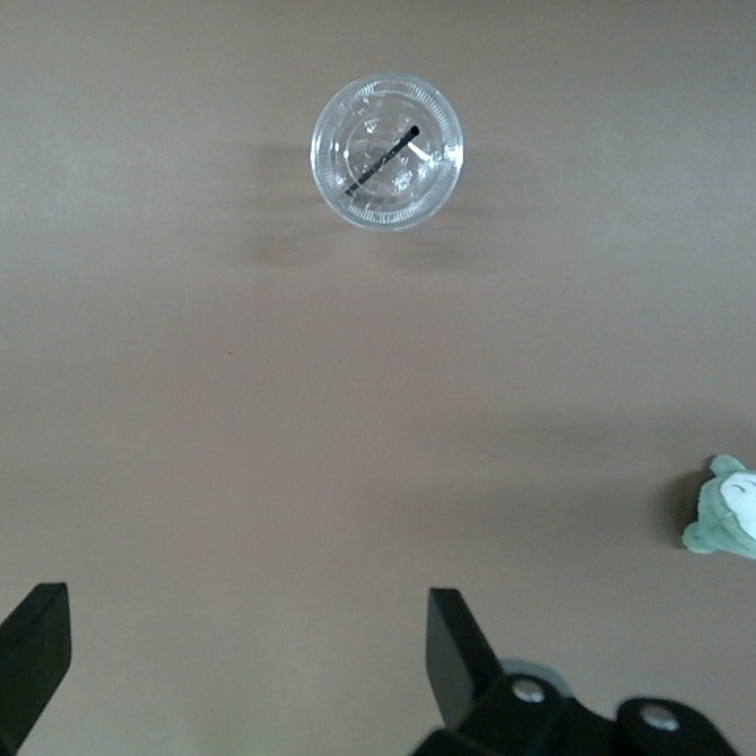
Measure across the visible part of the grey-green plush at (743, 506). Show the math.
True size: about 7.7 cm
Opposite edges: (737, 555), (748, 469)
Size in pixels = sqrt((748 - 737)^2 + (555 - 469)^2) = 87 px
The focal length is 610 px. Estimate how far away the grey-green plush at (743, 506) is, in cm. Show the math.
Depth = focal length * true size / size in pixels = 610 * 7.7 / 87 = 54.0 cm
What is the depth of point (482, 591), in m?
0.60
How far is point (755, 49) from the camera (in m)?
0.50
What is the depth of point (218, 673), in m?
0.64
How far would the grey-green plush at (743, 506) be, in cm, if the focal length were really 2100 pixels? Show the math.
Depth = focal length * true size / size in pixels = 2100 * 7.7 / 87 = 185.9 cm
